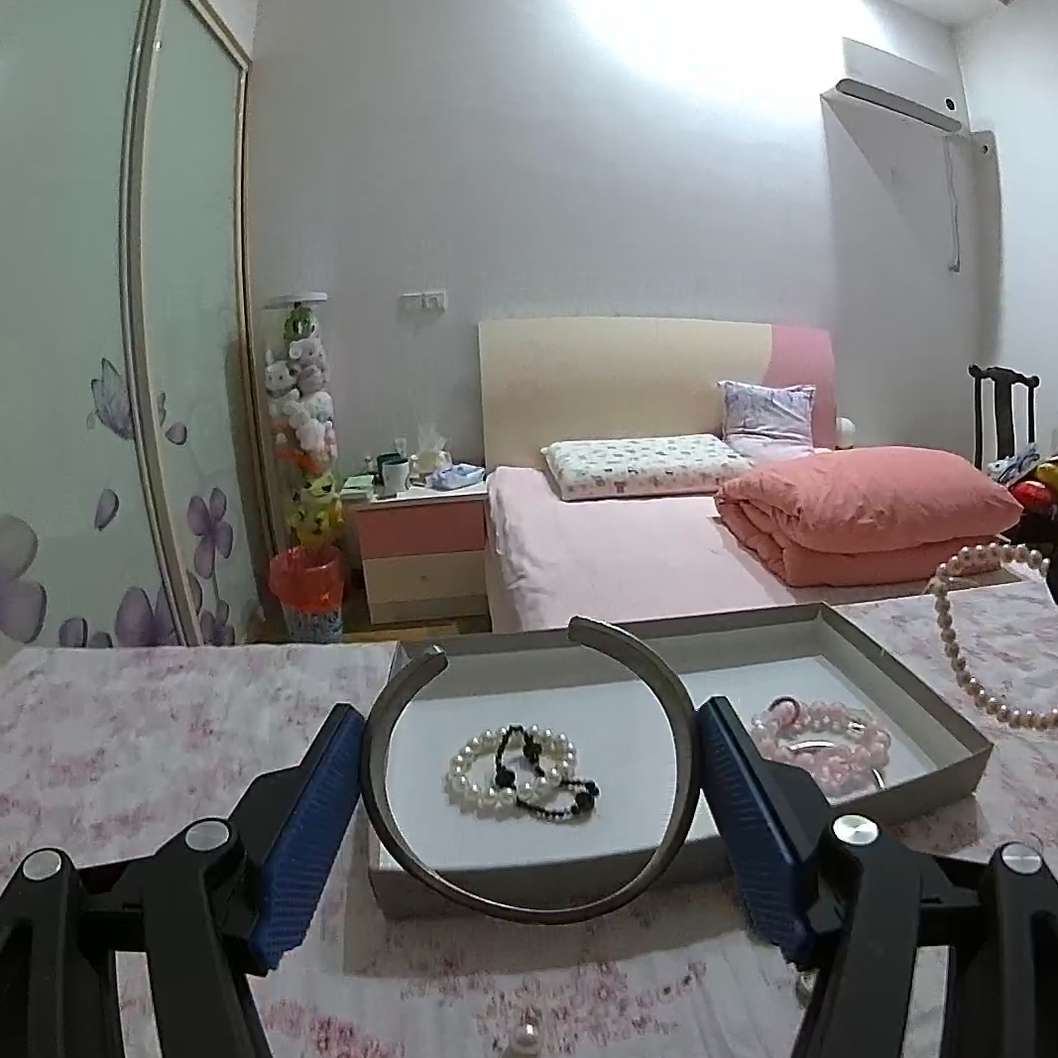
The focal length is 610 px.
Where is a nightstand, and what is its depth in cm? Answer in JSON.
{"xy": [420, 543], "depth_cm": 206.8}
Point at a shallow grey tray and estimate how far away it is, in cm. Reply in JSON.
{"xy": [806, 651], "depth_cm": 43.4}
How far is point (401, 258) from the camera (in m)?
2.069
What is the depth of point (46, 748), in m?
0.321
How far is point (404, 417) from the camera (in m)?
2.262
